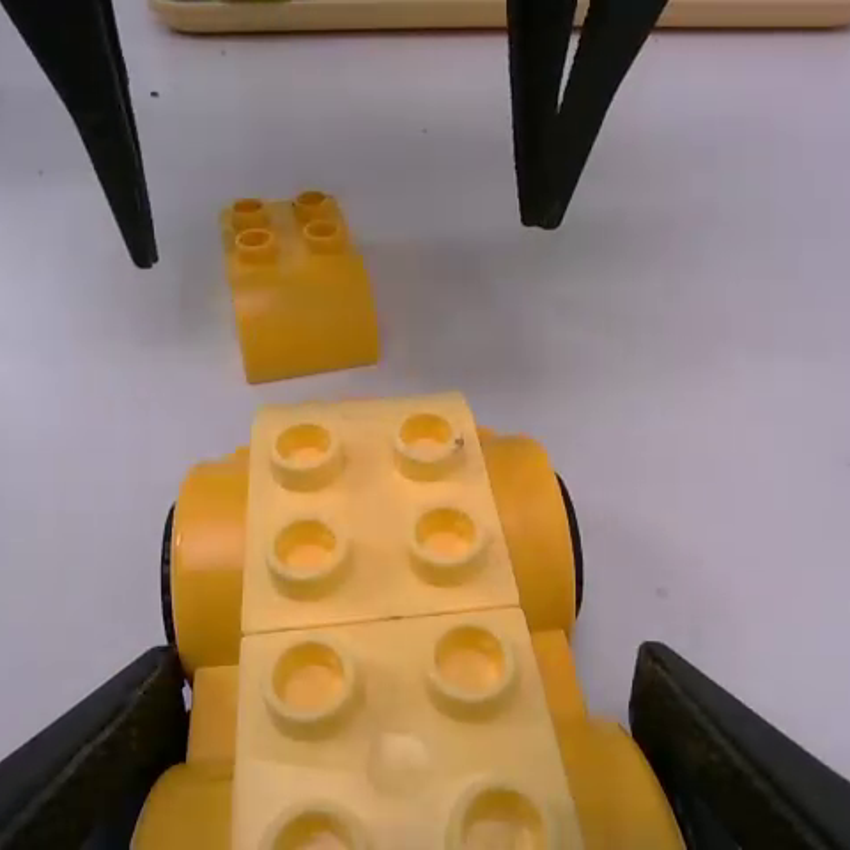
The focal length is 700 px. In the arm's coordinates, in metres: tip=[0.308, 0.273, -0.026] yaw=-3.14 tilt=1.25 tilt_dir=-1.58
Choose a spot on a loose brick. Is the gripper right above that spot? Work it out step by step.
Loose brick: at (303, 319)
Where the gripper would land: (412, 687)
Error right in the picture ≈ -0.024 m
Error up in the picture ≈ 0.088 m
Picture right, in the arm's axes = (cos(yaw), sin(yaw)) = (cos(-3.14), sin(-3.14)) = (-1.000, -0.002)
Picture up, in the arm's axes = (-sin(yaw), cos(yaw)) = (0.002, -1.000)
Move = error right × picture right + error up × picture up = -0.024 × (-1.000, -0.002) + 0.088 × (0.002, -1.000) = (0.024, -0.088) m
Target = tip + move = (0.308, 0.273) + (0.024, -0.088) = (0.332, 0.185) m
Length of the move = √(0.024² + (-0.088)²) = 0.091 m
Lined up (within 0.02 m)? 0.091 ≥ 0.02, so no
